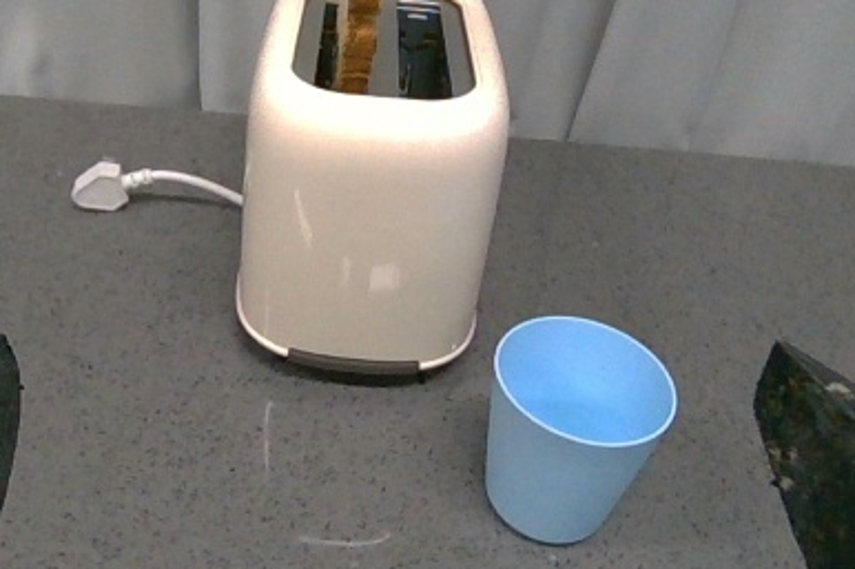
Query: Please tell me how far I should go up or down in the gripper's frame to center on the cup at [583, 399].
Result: Down by 22.6 centimeters.
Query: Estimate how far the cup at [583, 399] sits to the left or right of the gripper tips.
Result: Right by 12.9 centimeters.
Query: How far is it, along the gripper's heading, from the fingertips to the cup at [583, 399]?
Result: 24.7 centimeters.
